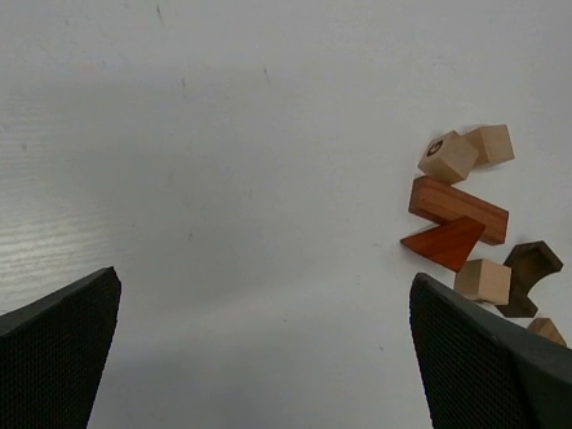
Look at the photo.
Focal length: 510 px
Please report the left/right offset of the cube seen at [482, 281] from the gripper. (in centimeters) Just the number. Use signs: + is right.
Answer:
15.8
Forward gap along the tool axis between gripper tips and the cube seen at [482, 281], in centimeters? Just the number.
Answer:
13.0
